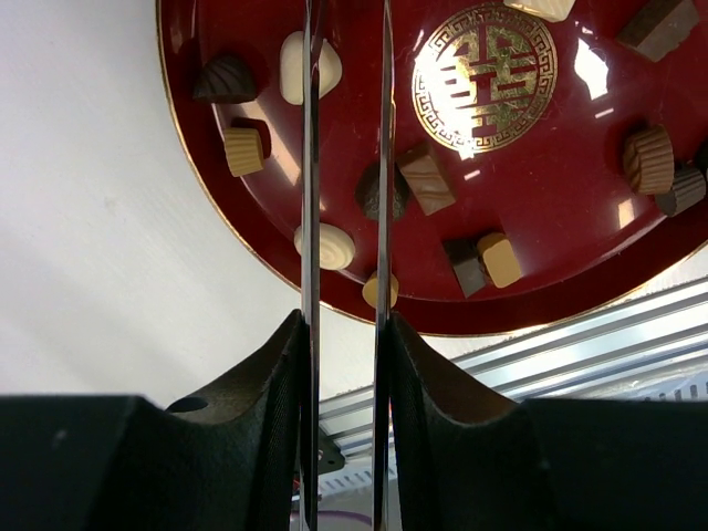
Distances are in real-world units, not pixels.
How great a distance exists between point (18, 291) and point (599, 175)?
39.3 centimetres

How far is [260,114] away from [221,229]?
8.1 centimetres

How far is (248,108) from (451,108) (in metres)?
0.11

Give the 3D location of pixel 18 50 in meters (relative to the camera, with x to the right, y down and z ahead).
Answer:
(-0.171, -0.111, 0.219)

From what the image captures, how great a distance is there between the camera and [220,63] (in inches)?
7.88

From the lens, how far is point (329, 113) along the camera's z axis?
0.23 m

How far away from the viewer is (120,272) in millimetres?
299

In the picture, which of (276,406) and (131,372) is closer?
(276,406)

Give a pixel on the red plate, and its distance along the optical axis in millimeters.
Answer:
(564,194), 248 millimeters

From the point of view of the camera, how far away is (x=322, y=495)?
0.45 metres

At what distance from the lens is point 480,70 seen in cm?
21.2

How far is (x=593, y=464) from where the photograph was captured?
0.104 ft

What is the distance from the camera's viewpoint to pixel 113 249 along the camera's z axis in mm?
288

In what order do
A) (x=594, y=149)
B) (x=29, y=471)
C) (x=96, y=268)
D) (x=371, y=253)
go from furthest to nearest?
(x=96, y=268), (x=371, y=253), (x=594, y=149), (x=29, y=471)

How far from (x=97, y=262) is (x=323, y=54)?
0.688 ft

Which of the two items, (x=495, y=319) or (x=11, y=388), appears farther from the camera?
(x=11, y=388)

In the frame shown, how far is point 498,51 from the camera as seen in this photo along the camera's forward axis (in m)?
0.21

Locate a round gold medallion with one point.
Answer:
(483,75)

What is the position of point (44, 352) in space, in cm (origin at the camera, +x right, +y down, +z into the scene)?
(-25.2, 6.9, 34.9)
